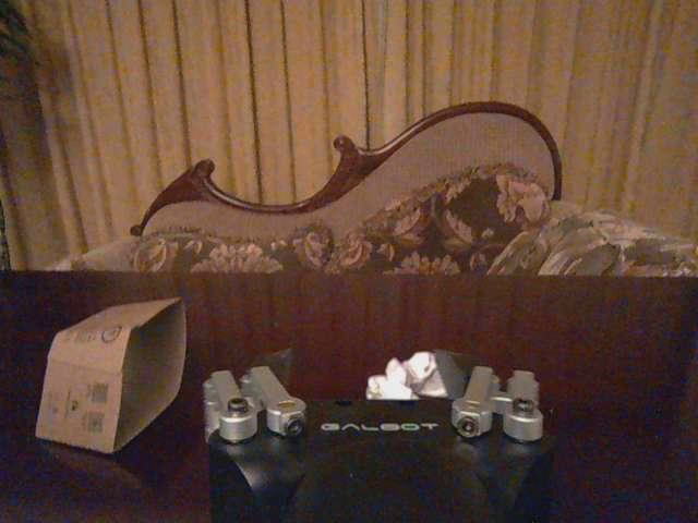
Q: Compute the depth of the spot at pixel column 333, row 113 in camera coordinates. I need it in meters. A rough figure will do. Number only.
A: 2.1
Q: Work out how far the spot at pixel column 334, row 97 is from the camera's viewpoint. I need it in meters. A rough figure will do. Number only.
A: 2.1
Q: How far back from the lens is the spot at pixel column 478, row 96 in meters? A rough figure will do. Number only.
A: 2.0
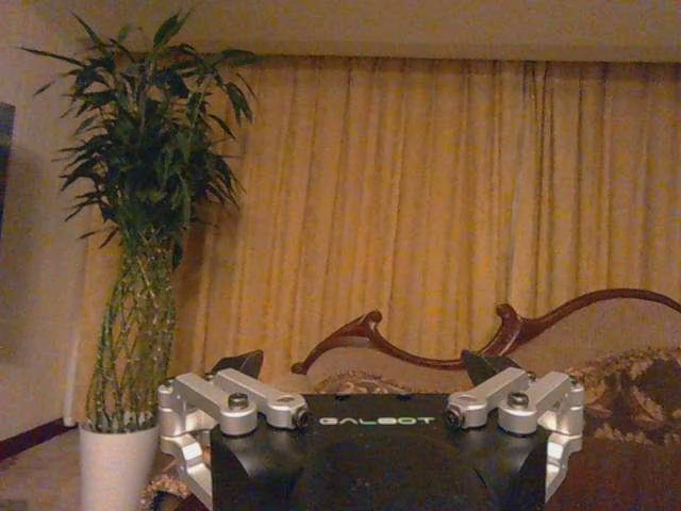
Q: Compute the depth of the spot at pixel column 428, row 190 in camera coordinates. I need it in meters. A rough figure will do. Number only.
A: 2.3
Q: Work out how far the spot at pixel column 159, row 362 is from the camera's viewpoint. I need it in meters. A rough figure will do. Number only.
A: 1.9
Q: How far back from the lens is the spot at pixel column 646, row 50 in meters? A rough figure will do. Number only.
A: 2.1
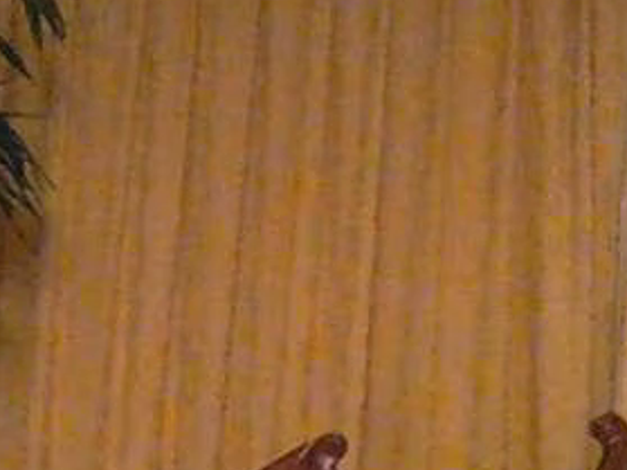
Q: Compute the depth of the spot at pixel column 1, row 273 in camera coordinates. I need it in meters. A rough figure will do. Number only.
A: 2.4
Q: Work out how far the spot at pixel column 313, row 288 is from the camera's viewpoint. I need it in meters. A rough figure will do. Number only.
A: 2.4
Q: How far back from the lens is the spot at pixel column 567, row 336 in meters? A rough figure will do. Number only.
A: 2.3
